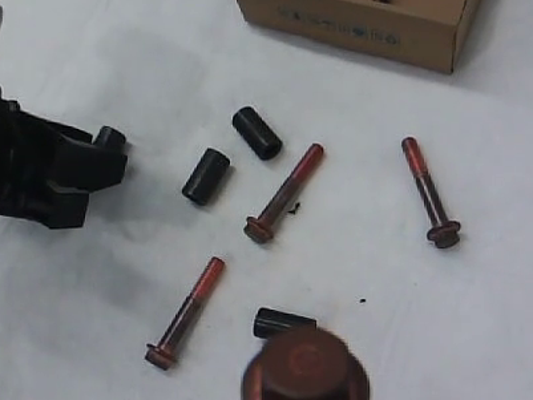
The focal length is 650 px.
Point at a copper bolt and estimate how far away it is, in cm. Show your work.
Location: (162, 352)
Edge pixels: (153, 365), (225, 266)
Span in pixels = √((225 - 153)² + (365 - 266)²) = 122 px
True span ≈ 7.5 cm
Distance from the camera = focal length × true span / span in pixels = 650 × 7.5 / 122 = 40.0 cm
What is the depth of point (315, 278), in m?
0.407
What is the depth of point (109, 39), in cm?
48.8
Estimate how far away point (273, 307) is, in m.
0.405
